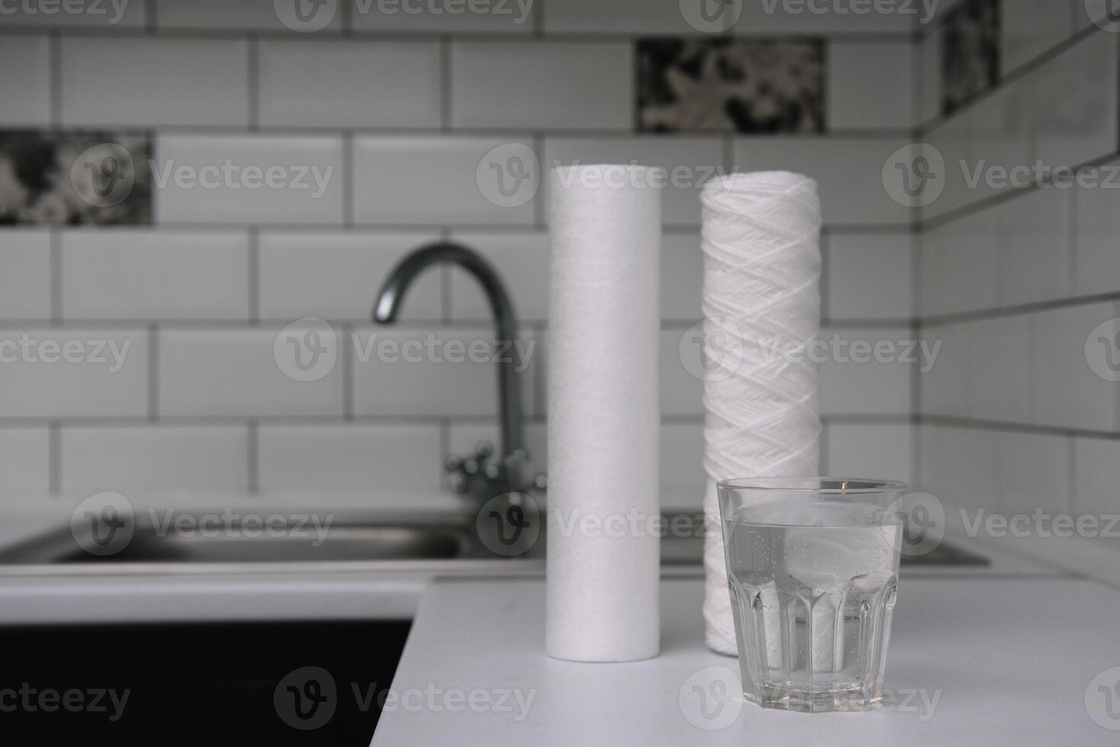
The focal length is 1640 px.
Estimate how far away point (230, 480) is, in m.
1.518
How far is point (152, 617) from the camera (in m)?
1.108
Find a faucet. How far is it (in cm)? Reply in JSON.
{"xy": [507, 367], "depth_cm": 140.6}
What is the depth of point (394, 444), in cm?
152.4
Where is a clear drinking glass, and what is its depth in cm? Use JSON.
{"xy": [812, 587], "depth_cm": 87.4}
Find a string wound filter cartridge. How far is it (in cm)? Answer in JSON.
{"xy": [755, 349], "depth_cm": 93.0}
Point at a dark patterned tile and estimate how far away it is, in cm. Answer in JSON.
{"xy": [730, 85], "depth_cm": 153.0}
